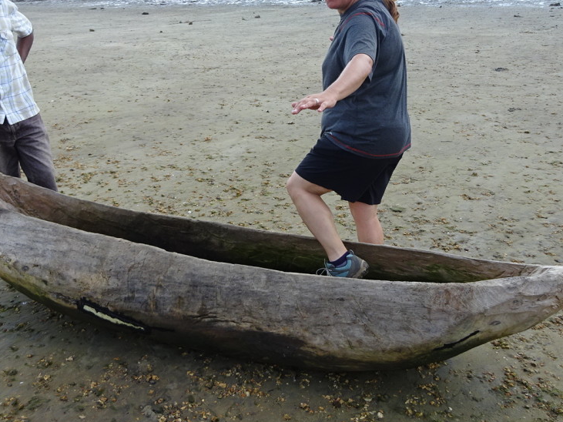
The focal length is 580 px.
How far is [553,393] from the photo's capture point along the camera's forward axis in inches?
105

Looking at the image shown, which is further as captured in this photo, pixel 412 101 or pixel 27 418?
pixel 412 101

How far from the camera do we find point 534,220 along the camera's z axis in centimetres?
431

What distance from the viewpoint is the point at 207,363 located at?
2.88 m

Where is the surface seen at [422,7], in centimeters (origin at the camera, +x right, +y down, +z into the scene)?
(391, -566, 1619)

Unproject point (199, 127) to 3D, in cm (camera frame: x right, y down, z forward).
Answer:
(-96, -98, 683)

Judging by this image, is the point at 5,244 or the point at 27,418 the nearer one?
the point at 27,418

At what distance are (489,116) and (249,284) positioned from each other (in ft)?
16.3

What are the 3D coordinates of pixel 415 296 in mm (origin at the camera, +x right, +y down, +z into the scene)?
(551, 350, 2431)

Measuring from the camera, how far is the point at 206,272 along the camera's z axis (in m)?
2.70

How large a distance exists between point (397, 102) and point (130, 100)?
6.09m

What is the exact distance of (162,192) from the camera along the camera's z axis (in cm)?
508

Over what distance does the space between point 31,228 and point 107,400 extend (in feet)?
3.35

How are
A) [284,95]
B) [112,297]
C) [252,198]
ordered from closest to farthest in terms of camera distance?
[112,297]
[252,198]
[284,95]

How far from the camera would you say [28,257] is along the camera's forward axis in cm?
302

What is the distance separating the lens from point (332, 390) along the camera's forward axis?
2689 mm

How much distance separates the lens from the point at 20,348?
10.0 ft

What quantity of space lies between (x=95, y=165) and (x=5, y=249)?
2729 mm

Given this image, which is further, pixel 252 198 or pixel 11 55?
pixel 252 198

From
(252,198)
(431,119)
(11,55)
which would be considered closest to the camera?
(11,55)

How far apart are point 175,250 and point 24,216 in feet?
2.86

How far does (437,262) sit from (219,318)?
1111 millimetres

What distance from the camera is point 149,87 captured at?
880 cm
